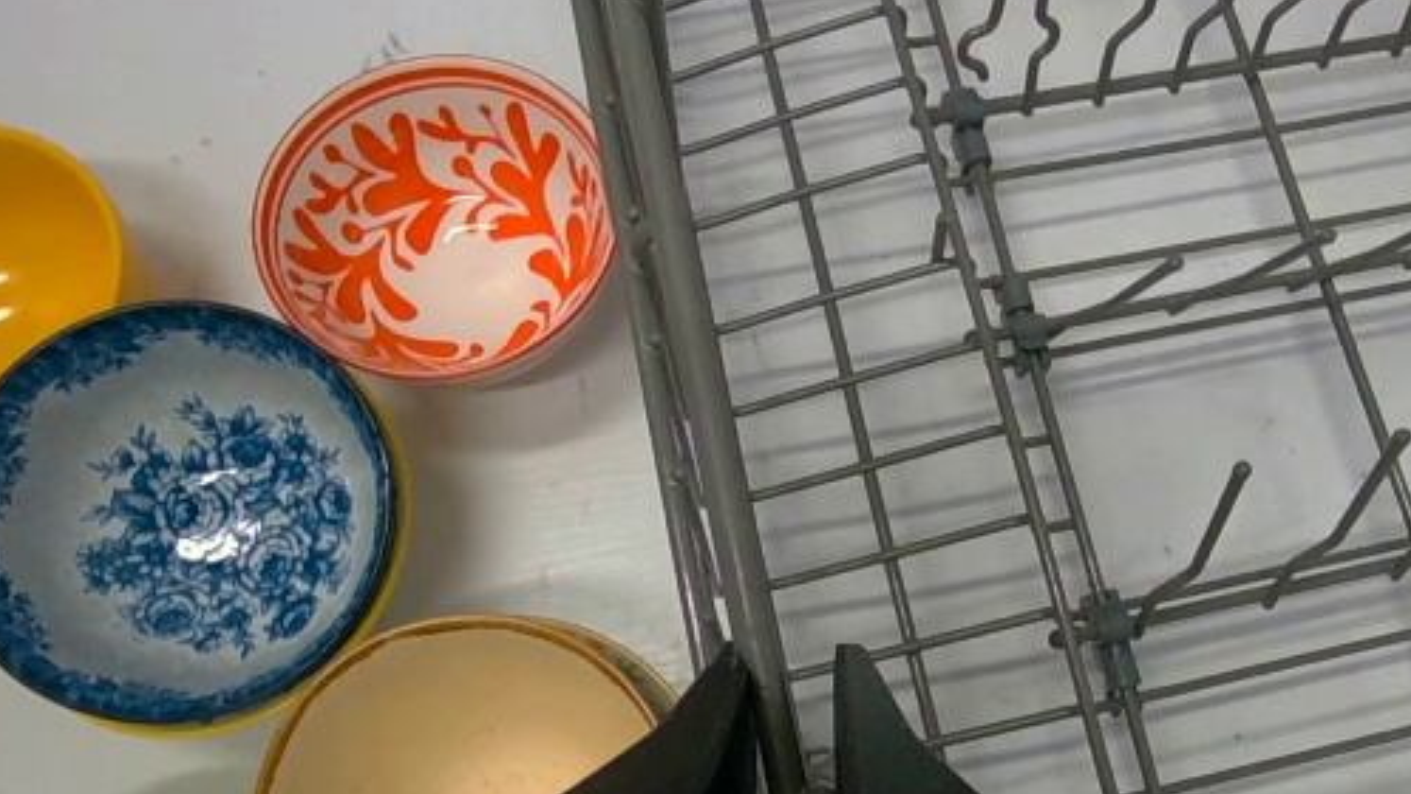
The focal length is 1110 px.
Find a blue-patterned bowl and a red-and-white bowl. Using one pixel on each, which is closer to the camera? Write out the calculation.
Blue-patterned bowl: pixel (171, 514), depth ~ 34.7 cm
Red-and-white bowl: pixel (434, 228), depth ~ 39.1 cm
Compare the depths: 34.7 < 39.1
Closer: blue-patterned bowl
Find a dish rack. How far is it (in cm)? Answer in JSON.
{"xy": [1191, 273], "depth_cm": 40.5}
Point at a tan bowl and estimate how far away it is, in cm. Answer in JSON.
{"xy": [454, 724], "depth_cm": 31.4}
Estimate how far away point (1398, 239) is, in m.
0.405
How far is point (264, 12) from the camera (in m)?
0.426
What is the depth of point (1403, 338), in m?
0.403
